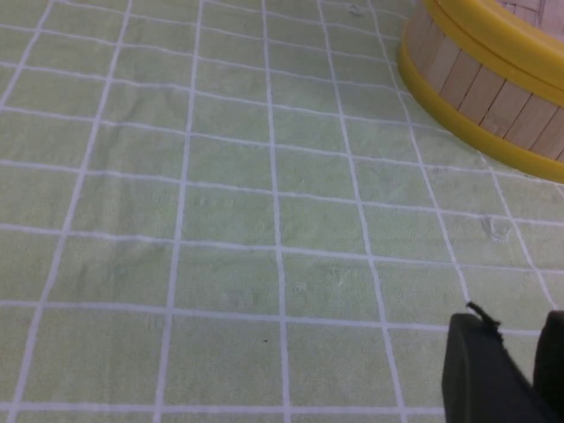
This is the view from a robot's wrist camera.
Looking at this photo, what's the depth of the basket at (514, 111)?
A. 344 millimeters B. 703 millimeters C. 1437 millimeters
A
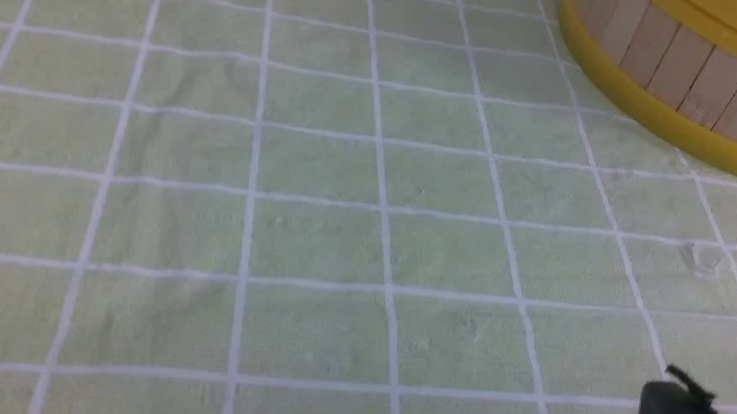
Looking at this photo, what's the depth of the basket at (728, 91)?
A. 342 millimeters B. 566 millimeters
A
